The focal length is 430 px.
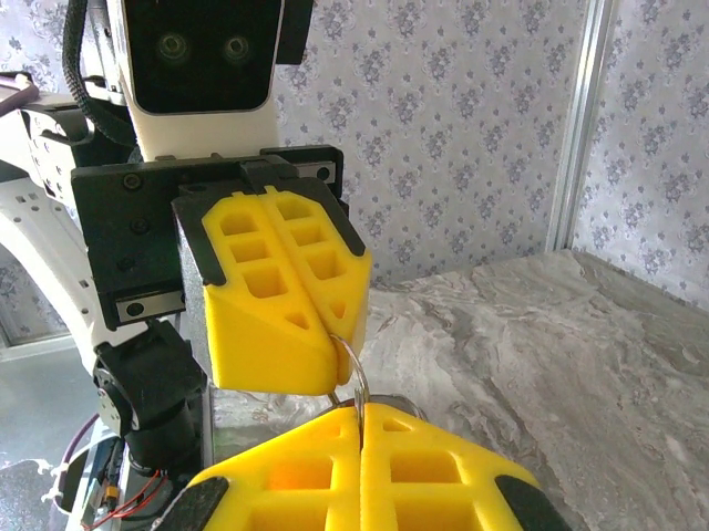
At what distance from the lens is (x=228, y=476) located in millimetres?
65

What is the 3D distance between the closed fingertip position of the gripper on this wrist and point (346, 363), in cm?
1.9

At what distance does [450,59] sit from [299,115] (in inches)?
10.45

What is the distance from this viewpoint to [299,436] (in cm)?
7.7

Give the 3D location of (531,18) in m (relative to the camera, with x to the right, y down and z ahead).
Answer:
(0.293, -0.415, 0.715)

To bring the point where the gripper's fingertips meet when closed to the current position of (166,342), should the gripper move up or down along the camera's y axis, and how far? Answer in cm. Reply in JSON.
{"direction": "down", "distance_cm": 3.5}

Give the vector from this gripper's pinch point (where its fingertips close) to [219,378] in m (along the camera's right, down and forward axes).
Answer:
(-0.038, -0.005, 0.025)

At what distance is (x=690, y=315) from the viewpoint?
643mm

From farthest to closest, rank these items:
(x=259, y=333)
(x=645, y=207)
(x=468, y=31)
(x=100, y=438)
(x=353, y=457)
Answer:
(x=645, y=207) > (x=468, y=31) > (x=100, y=438) > (x=259, y=333) > (x=353, y=457)

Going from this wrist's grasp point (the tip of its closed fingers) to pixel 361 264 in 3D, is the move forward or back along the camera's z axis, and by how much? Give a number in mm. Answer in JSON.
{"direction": "forward", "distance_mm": 35}

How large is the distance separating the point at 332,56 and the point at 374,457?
2.196ft

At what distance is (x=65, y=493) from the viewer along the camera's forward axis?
1.382 ft

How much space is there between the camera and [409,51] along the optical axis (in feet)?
2.215

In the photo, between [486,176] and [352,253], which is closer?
[352,253]

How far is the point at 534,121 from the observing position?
79.8 cm

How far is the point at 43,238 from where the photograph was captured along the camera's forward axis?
384 millimetres

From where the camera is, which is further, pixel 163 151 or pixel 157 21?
pixel 163 151

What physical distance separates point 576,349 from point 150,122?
0.598 m

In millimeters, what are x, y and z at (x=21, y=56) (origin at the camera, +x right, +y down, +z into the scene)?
(-411, -257, 527)

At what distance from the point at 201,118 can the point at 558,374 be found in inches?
21.03

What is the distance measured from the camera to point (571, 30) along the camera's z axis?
0.747 meters

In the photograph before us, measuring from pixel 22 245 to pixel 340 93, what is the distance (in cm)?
46.7

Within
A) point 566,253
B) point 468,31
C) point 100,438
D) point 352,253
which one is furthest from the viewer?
point 566,253

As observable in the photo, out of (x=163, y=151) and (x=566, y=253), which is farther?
(x=566, y=253)

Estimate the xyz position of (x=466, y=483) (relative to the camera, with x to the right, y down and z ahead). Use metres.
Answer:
(0.016, 0.032, 0.062)

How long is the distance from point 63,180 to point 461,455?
10.84 inches

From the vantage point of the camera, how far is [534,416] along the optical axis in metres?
0.481
